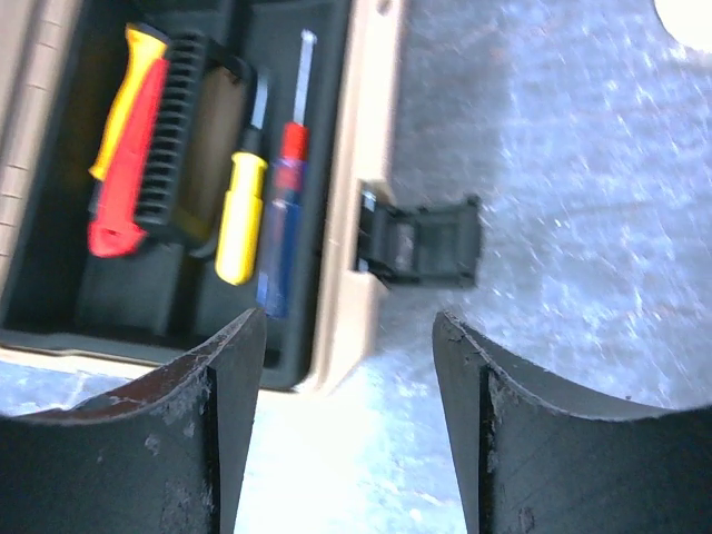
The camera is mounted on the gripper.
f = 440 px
For this photo, is the spot at (415, 73) or the spot at (553, 441) closer to the camera? spot at (553, 441)
For this photo, is the spot at (528, 367) or the spot at (155, 166) closer to the camera? spot at (528, 367)
For this photo, is the spot at (366, 190) or the spot at (534, 63) closer to the camera? spot at (366, 190)
Say how far the spot at (553, 441) is from the spot at (415, 73). Answer in cm. Digits only. 42.1
